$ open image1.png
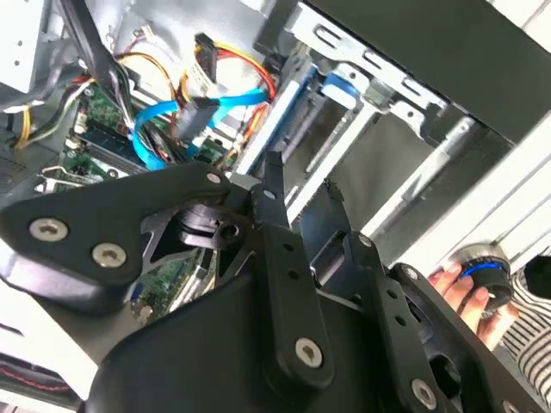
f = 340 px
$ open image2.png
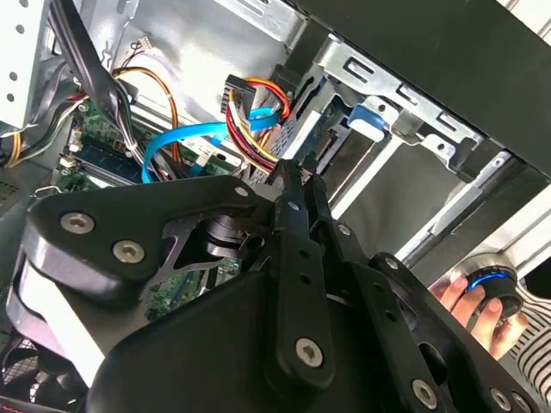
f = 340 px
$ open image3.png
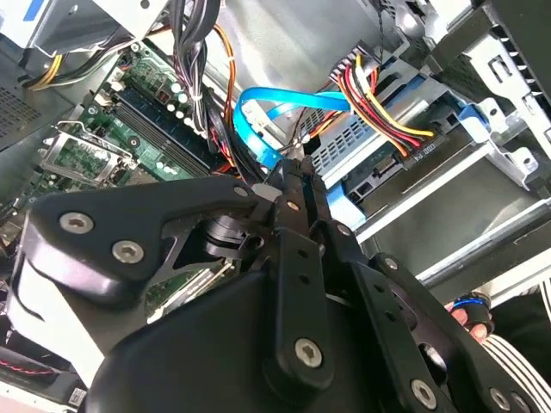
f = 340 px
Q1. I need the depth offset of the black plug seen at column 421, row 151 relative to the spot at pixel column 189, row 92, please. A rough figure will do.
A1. -7 centimeters

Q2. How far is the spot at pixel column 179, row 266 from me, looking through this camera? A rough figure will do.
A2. 10 centimeters

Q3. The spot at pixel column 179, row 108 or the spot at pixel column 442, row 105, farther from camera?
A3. The spot at pixel column 179, row 108

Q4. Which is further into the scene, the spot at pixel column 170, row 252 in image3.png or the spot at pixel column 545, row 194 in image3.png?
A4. The spot at pixel column 545, row 194 in image3.png

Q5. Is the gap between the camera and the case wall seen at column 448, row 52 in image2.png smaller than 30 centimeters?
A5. Yes

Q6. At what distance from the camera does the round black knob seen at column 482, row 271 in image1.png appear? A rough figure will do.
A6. 39 centimeters

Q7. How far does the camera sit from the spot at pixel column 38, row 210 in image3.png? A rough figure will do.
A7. 7 centimeters

